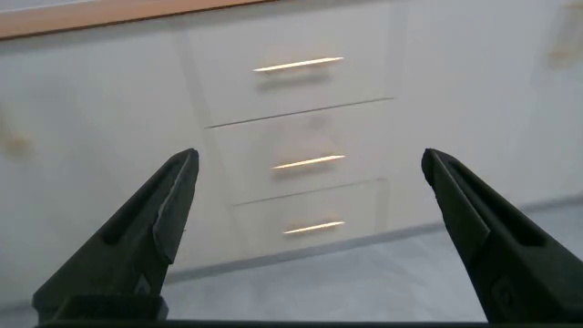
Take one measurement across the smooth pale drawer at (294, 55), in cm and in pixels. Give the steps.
Actual span: about 41.6 cm
Opposite edges: (195, 71), (400, 40)
Span in the image = sqrt((400 - 195)^2 + (71 - 40)^2) = 207 px
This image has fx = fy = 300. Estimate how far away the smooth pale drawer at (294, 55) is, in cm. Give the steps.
Distance from the camera = focal length * actual span / span in the image = 300 * 41.6 / 207 = 60.3 cm
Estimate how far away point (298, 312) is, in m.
0.858
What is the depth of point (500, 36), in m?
0.642
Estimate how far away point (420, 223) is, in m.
0.960
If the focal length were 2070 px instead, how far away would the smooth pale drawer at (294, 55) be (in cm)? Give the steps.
Distance from the camera = focal length * actual span / span in the image = 2070 * 41.6 / 207 = 416.0 cm
